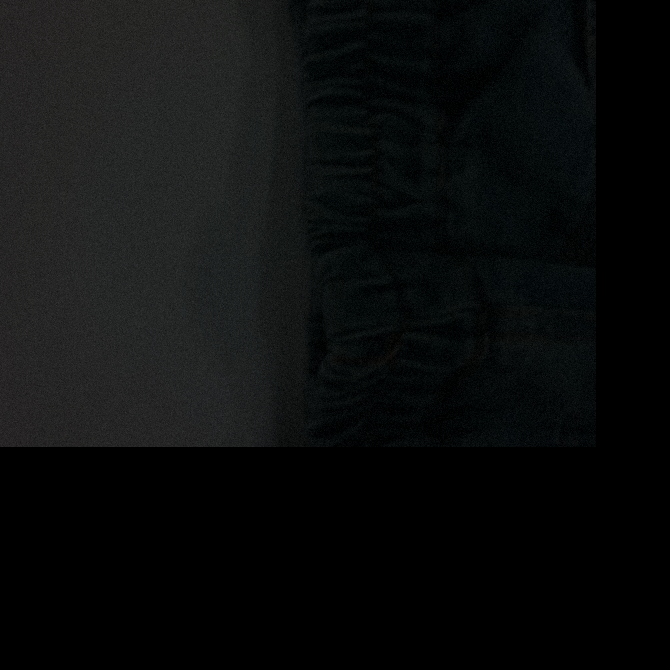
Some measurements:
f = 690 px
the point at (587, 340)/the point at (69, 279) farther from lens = point at (587, 340)
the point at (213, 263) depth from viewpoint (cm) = 18.3
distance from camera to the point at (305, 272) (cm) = 19.7
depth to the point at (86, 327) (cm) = 16.6
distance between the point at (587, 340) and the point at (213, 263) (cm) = 11.1
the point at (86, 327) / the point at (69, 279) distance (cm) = 1.2
